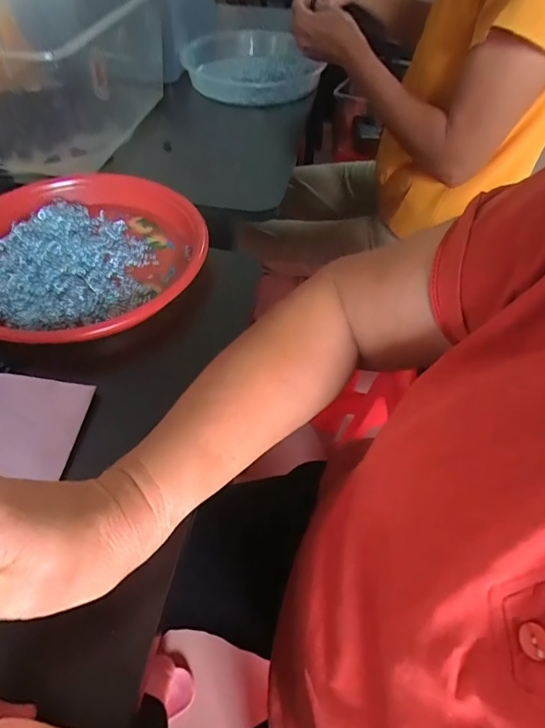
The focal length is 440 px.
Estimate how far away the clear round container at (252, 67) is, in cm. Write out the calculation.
Opposite edges: (181, 64), (325, 64)
Actual span ~ 22.6 cm
Apparent span = 325 - 181 = 144 px
Depth = focal length * actual span / apparent span = 440 * 22.6 / 144 = 69.1 cm
